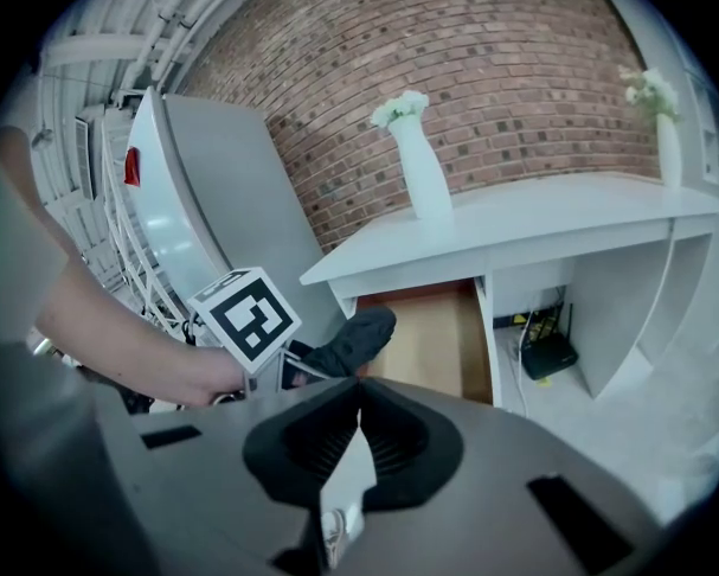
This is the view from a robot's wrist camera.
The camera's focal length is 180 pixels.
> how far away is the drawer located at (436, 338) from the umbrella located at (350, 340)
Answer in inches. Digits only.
9.7
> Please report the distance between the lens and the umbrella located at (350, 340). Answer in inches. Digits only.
9.7
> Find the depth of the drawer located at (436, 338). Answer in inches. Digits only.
15.5
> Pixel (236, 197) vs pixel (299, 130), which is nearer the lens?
pixel (236, 197)
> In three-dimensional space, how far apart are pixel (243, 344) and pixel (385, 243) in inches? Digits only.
11.6
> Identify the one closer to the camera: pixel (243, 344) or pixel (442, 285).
pixel (243, 344)
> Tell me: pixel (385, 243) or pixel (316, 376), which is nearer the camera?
pixel (316, 376)
